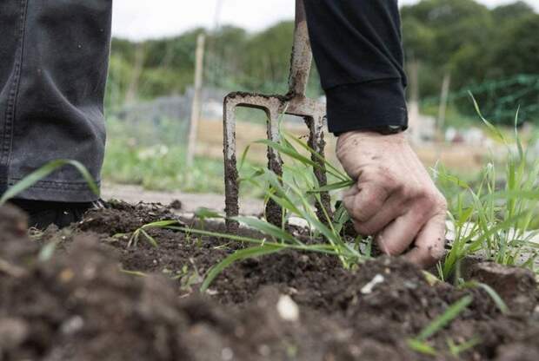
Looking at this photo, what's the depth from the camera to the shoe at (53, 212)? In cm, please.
about 127.3 cm

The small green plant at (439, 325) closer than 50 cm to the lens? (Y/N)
N

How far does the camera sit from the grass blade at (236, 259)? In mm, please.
about 959 mm

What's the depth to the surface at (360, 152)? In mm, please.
about 1069 mm

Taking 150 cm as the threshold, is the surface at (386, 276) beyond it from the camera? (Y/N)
N

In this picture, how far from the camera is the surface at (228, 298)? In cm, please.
about 97.1 cm

